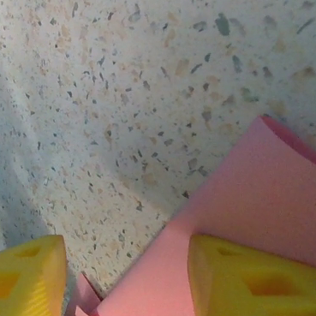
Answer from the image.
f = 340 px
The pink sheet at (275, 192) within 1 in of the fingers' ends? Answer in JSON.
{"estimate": false}

